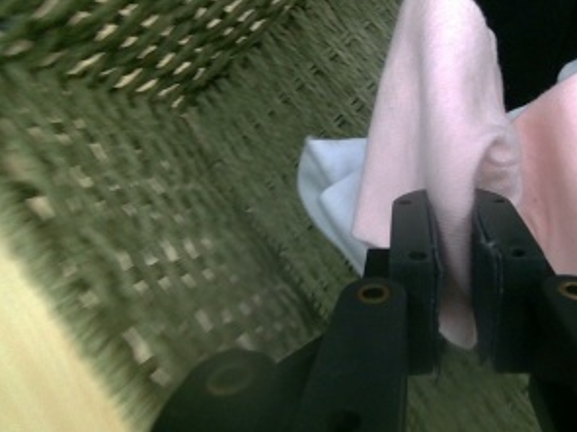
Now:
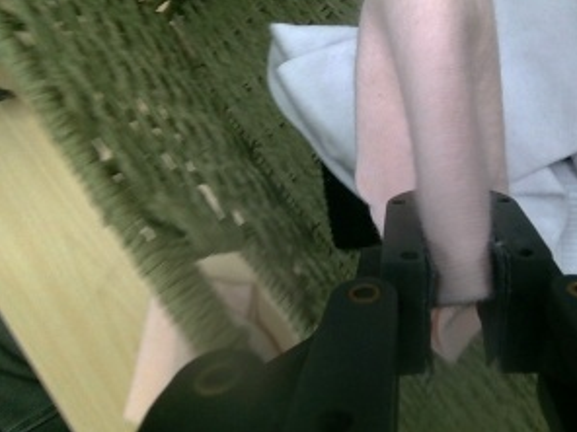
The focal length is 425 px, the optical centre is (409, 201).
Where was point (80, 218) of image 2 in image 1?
hidden
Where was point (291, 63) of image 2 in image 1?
[334, 187]
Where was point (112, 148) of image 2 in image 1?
[148, 343]
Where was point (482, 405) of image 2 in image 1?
out of view
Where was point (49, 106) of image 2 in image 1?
[75, 309]
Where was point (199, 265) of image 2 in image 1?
out of view
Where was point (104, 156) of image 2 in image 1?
[141, 361]
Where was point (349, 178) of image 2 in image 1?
hidden
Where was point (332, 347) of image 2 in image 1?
on the gripper
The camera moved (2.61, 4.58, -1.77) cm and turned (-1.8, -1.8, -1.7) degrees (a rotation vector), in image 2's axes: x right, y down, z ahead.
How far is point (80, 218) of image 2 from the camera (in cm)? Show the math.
Match in image 1: hidden, so can't triangulate
Depth ≈ 25.5 cm
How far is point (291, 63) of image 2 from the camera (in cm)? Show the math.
Match in image 1: (334, 187)
Lens distortion: small
With the camera's turn undone = (334, 187) rotated by (1.8, 1.8, 1.7) degrees = (348, 172)
Disparity in y = 172 - 63 = 109 px
Pixels from centre = 172 - 201 = -29 px
Depth = (focal length × move down - pixels from centre × move ahead) / disparity = (425 × 4.58 - (-29) × (-1.77)) / 109 = (1946.5 - 51.33) / 109 = 1895.17 / 109 = 17.4 cm
